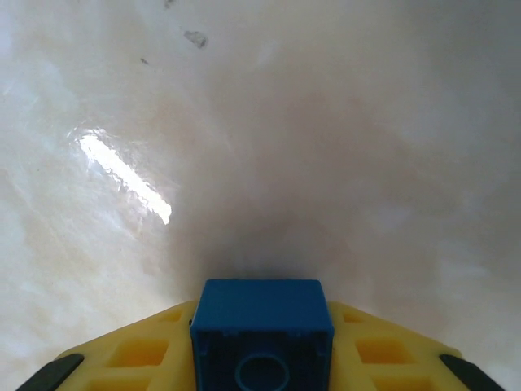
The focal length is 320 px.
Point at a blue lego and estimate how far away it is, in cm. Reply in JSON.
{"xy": [261, 333], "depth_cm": 7.1}
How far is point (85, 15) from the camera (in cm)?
7.7
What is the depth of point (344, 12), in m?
0.076
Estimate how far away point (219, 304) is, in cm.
7.9
